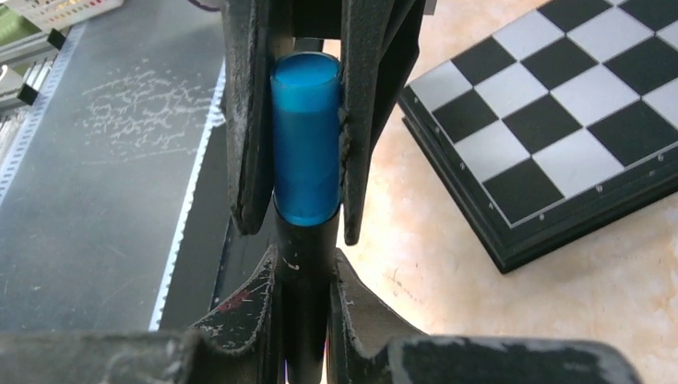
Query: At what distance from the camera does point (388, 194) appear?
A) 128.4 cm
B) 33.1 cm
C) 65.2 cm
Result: B
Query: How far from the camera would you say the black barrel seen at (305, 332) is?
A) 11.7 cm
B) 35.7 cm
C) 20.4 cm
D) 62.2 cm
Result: A
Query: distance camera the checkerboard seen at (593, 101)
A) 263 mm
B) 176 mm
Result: A
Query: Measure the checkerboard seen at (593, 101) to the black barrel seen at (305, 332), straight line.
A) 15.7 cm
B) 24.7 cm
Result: B
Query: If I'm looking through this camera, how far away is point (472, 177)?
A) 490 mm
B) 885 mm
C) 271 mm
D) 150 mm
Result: C
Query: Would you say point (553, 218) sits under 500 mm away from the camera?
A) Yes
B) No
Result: A
